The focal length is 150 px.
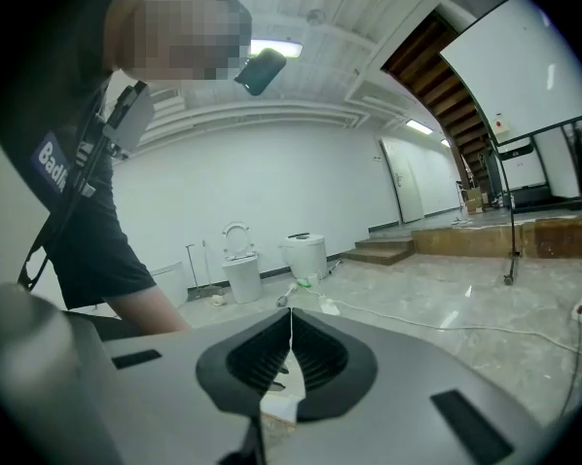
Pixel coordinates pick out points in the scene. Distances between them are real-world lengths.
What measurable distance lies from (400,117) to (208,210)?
4110 millimetres

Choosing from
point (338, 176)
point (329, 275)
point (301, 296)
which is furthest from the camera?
point (338, 176)

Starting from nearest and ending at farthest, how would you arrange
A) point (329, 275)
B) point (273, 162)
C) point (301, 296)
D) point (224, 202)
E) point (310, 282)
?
point (301, 296) < point (310, 282) < point (329, 275) < point (224, 202) < point (273, 162)

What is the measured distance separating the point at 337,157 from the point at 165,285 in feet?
10.188

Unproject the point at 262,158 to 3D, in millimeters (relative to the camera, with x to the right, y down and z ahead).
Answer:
(-448, -1155, 2132)

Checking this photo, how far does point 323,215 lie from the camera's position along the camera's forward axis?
2294 mm

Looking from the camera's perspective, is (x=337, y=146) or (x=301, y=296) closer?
(x=301, y=296)

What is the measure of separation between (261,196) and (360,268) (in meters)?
1.629

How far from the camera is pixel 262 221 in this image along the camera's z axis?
2081 mm

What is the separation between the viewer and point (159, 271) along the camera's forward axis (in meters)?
1.159

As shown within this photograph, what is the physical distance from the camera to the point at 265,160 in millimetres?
2138

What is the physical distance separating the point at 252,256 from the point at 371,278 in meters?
1.224

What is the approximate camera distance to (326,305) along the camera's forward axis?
86.4cm

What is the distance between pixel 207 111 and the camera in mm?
1609

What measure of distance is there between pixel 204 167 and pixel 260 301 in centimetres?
201.1

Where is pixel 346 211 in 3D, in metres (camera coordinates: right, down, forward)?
(0.950, -0.358, 2.396)

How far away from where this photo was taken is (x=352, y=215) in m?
2.420

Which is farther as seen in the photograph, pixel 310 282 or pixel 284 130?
pixel 284 130

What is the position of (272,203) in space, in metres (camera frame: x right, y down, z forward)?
(-0.278, -0.420, 2.124)

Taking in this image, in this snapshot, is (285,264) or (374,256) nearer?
(374,256)

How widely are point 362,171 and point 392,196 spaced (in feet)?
2.904

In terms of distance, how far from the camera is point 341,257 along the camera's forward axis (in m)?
2.284

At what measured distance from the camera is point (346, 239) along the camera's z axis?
236.9 cm
